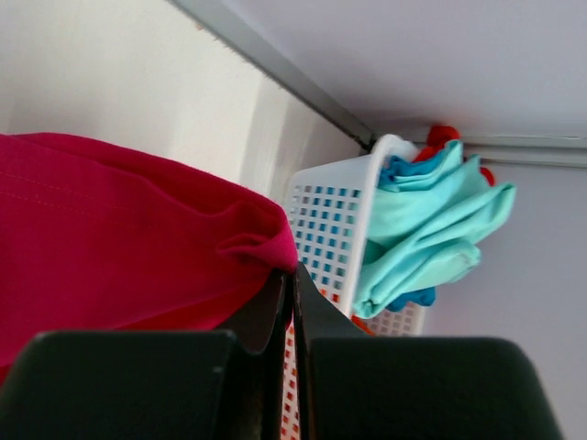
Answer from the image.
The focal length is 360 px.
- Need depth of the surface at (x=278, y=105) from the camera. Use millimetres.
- Close to 328 millimetres.
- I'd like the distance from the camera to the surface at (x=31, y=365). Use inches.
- The surface at (x=31, y=365) sits about 1.2 inches away.
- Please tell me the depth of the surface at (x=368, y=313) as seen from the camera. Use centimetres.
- Around 35.6 centimetres.
